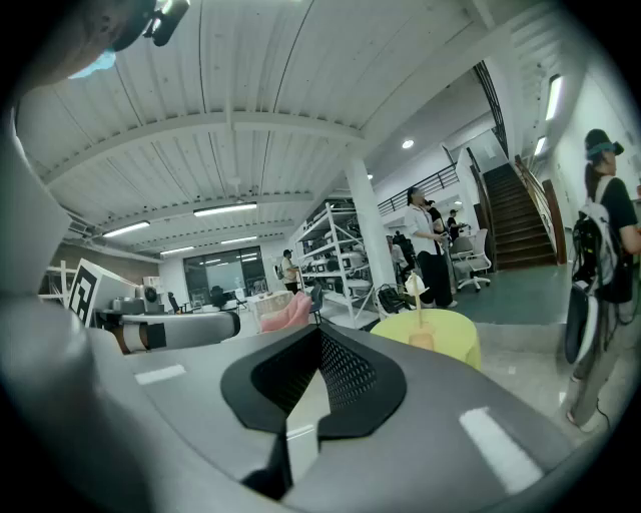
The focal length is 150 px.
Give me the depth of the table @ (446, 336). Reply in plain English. The table @ (446, 336) is at a depth of 0.55 meters.
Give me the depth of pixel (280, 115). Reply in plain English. Pixel (280, 115) is at a depth of 1.23 meters.
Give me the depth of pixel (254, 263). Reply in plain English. Pixel (254, 263) is at a depth of 5.12 meters.
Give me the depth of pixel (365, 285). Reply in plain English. Pixel (365, 285) is at a depth of 1.96 meters.
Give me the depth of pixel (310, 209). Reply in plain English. Pixel (310, 209) is at a depth of 3.67 meters.
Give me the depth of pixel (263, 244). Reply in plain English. Pixel (263, 244) is at a depth of 5.13 meters.
